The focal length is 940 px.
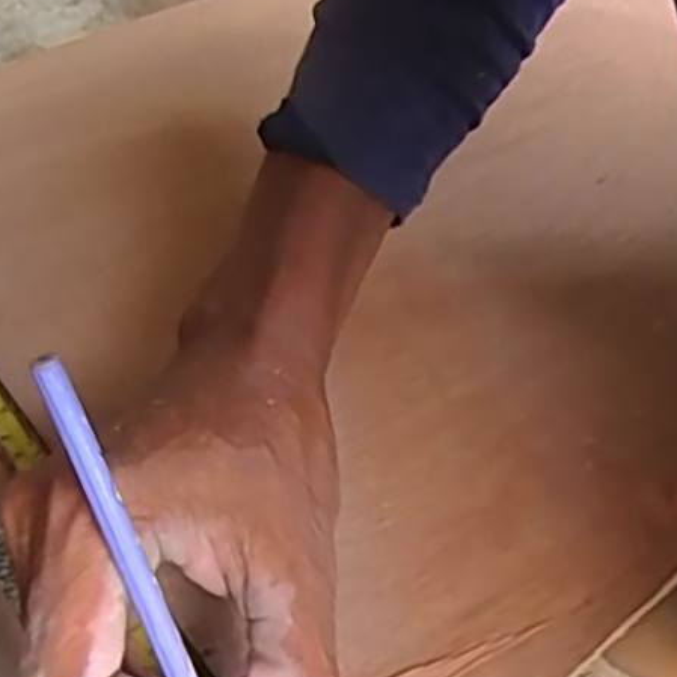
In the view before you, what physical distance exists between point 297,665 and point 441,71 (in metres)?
0.207

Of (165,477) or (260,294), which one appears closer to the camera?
(165,477)

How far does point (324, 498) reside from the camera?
27.1cm

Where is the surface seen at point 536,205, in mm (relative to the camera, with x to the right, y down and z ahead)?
(96, -66, 475)

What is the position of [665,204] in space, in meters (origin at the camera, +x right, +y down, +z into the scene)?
(0.161, -0.067, 0.486)

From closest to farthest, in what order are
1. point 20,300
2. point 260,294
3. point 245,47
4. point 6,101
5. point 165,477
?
point 165,477, point 260,294, point 20,300, point 6,101, point 245,47

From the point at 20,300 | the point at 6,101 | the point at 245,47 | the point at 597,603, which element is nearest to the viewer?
the point at 597,603

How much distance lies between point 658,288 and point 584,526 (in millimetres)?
141

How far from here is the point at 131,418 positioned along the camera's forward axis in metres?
0.258

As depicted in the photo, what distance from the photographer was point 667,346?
42.2cm

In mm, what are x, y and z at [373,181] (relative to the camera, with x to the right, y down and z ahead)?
(11, -54, 323)

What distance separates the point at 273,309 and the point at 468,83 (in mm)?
129

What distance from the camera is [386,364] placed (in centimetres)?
39.5

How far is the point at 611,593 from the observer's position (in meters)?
0.336

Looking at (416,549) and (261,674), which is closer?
(261,674)

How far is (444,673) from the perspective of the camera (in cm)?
30.8

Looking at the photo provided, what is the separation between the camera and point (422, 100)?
0.333 metres

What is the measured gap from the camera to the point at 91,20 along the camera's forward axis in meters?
0.754

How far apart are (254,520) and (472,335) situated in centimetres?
18.3

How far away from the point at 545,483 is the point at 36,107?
0.318m

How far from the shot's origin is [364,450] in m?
0.365

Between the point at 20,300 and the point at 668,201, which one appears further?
the point at 668,201

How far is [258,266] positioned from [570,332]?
170mm
